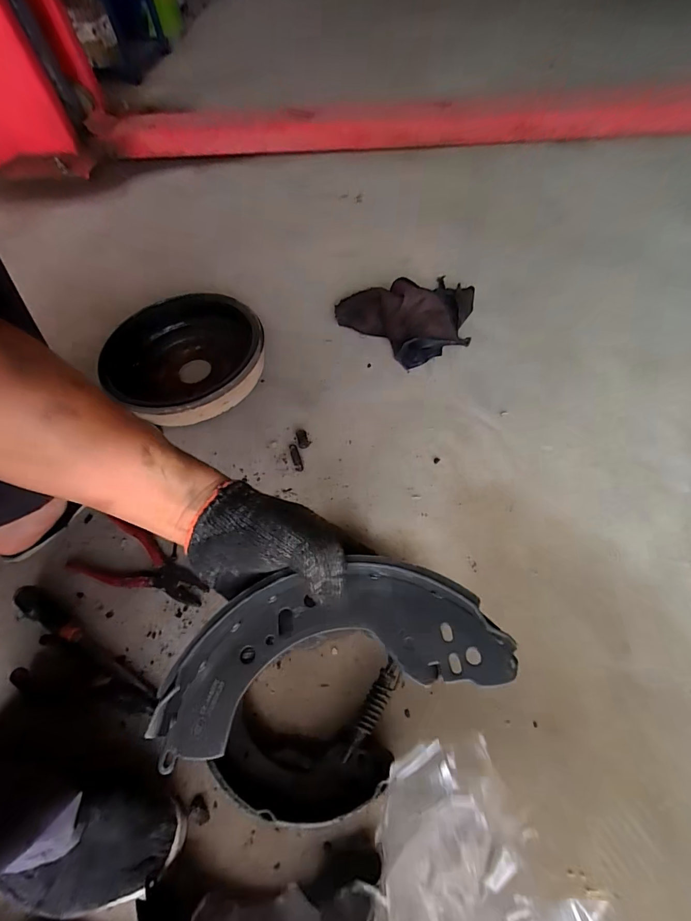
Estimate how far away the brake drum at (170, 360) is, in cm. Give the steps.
Opposite edges: (97, 360), (264, 360)
Real size across the view ≈ 28.7 cm
Size in pixels = 264 - 97 = 167 px
Focal length ≈ 410 px
Distance from the camera = focal length * real size / size in pixels = 410 * 28.7 / 167 = 70.5 cm
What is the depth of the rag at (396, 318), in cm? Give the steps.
Opposite edges: (334, 307), (473, 307)
Real size across the view ≈ 24.1 cm
Size in pixels = 473 - 334 = 139 px
Distance from the camera = focal length * real size / size in pixels = 410 * 24.1 / 139 = 71.1 cm
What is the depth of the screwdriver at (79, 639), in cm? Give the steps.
Opposite edges: (16, 590), (155, 694)
Real size across the view ≈ 20.9 cm
Size in pixels = sqrt((155 - 16)^2 + (694 - 590)^2) = 174 px
Distance from the camera = focal length * real size / size in pixels = 410 * 20.9 / 174 = 49.2 cm
